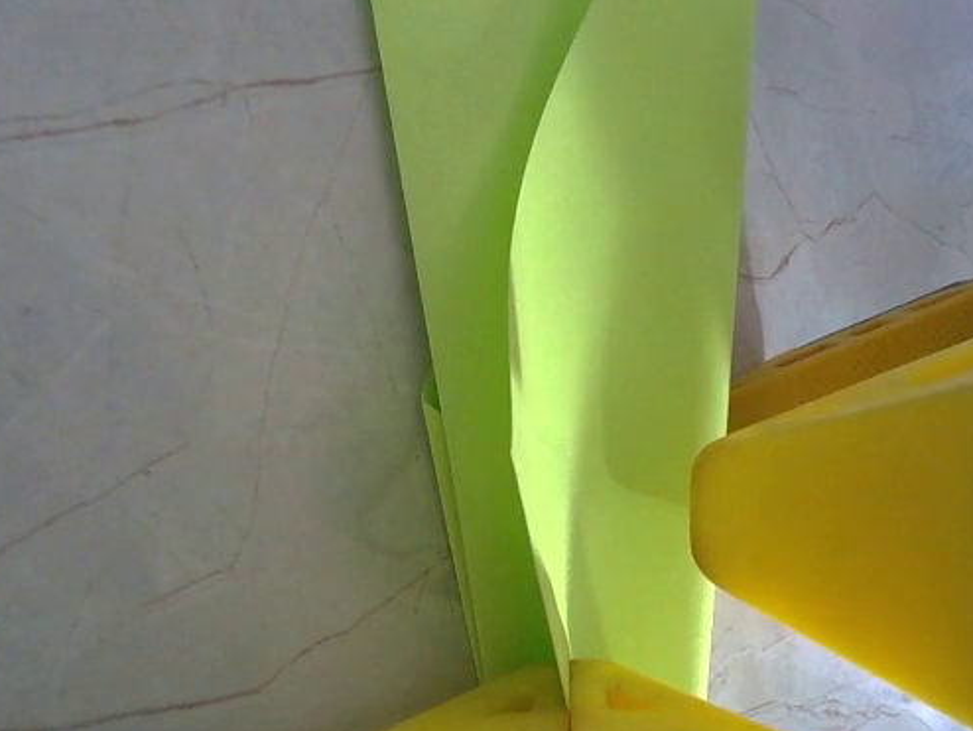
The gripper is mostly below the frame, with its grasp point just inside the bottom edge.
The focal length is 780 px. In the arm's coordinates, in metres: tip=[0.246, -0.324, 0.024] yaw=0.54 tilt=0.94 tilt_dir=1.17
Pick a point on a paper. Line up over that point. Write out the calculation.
Paper: pixel (633, 192)
Going straight down, the gripper lands at: (530, 693)
Offset right in the picture ~ 0.008 m
Offset up in the picture ~ 0.063 m
Picture right, in the arm's axes = (cos(yaw), sin(yaw)) = (cos(0.54), sin(0.54)) = (0.858, 0.514)
Picture up, in the arm's axes = (-sin(yaw), cos(yaw)) = (-0.514, 0.858)
Move = offset right * picture right + offset up * picture up = 0.008 * (0.858, 0.514) + 0.063 * (-0.514, 0.858) = (-0.026, 0.058) m
Goal = tip + move = (0.246, -0.324) + (-0.026, 0.058) = (0.220, -0.266) m
Distance to move = sqrt((-0.026)**2 + 0.058**2) = 0.064 m
Already lined up (within 0.02 m)? 0.064 >= 0.02, so no
